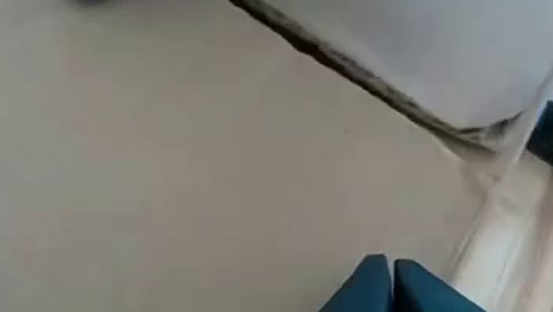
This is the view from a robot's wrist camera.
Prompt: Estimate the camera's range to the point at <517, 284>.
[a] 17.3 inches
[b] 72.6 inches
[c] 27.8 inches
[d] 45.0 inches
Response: a

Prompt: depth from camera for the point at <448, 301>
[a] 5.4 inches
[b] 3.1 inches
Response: b

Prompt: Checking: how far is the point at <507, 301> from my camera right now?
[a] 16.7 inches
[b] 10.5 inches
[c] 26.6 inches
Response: a

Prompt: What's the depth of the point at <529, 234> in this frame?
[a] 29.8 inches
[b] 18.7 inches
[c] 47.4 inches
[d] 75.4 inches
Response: b

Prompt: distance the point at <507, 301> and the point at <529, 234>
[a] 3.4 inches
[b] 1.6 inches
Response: a

